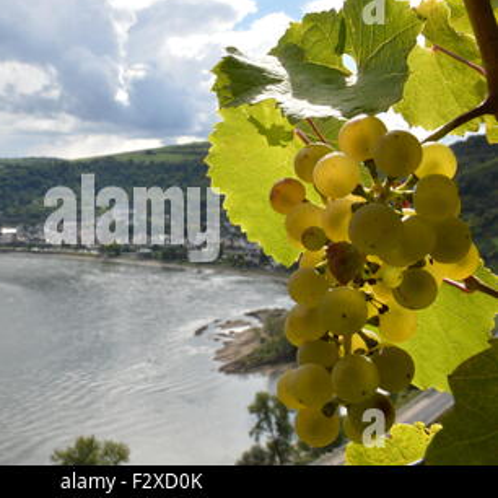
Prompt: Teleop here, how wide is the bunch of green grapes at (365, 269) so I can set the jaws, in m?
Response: Approx. 0.080 m.

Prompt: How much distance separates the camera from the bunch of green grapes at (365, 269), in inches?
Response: Approx. 17.3 in.

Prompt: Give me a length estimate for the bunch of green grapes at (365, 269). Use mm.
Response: Approx. 137 mm.

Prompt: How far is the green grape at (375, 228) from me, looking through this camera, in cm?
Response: Approx. 43.8 cm.

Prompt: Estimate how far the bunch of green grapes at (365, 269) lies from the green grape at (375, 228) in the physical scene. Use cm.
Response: Approx. 1.8 cm.

